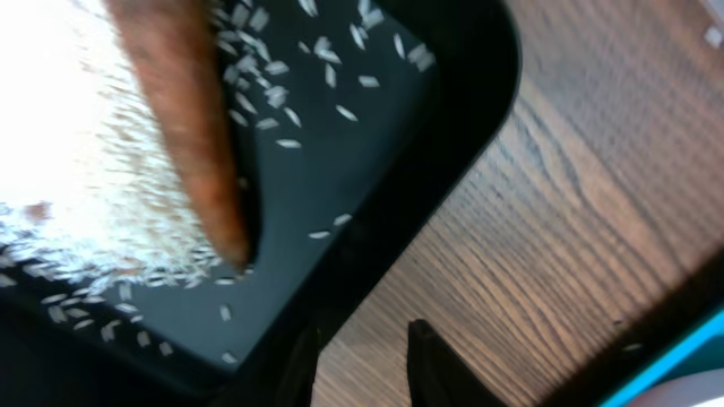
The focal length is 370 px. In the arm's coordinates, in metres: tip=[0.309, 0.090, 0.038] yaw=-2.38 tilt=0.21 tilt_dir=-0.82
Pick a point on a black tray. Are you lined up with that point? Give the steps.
Black tray: at (312, 280)
Going straight down, the gripper lands at: (361, 267)
Offset right in the picture ~ -0.018 m
Offset up in the picture ~ -0.006 m
Picture right, in the arm's axes = (cos(yaw), sin(yaw)) = (cos(-2.38), sin(-2.38)) = (-0.724, -0.690)
Picture up, in the arm's axes = (-sin(yaw), cos(yaw)) = (0.690, -0.724)
Move = offset right * picture right + offset up * picture up = -0.018 * (-0.724, -0.690) + (-0.006) * (0.690, -0.724) = (0.009, 0.017) m
Goal = tip + move = (0.309, 0.090) + (0.009, 0.017) = (0.318, 0.107) m
Distance to move = sqrt(0.009**2 + 0.017**2) = 0.019 m
Lined up (within 0.02 m)? 0.019 < 0.02, so yes
